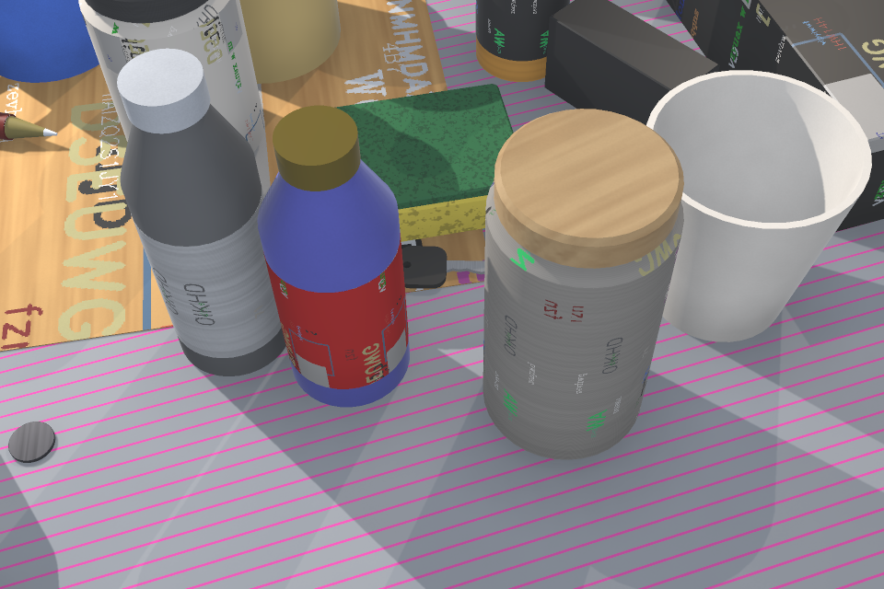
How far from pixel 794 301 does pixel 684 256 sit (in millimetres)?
89

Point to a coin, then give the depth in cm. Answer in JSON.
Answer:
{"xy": [31, 442], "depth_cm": 46.6}

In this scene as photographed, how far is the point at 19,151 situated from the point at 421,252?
0.227 m

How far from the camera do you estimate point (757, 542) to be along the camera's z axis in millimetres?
433

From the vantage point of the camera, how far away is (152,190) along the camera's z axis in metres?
0.397

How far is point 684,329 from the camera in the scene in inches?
19.39

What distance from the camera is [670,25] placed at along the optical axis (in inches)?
24.64

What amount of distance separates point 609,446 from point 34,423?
248mm

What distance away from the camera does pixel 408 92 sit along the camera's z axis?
1.954 ft

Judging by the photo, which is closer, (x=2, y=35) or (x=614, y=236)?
(x=614, y=236)

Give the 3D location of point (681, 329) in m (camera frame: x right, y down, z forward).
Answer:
(0.110, 0.016, 0.494)

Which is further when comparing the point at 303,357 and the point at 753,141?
the point at 753,141

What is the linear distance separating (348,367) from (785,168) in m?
0.213

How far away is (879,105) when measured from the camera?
1.611 feet

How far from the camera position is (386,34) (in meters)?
0.626

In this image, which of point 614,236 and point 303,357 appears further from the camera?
point 303,357

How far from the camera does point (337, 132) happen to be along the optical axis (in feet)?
1.250

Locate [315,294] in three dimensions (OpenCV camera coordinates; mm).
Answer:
(-48, 0, 411)
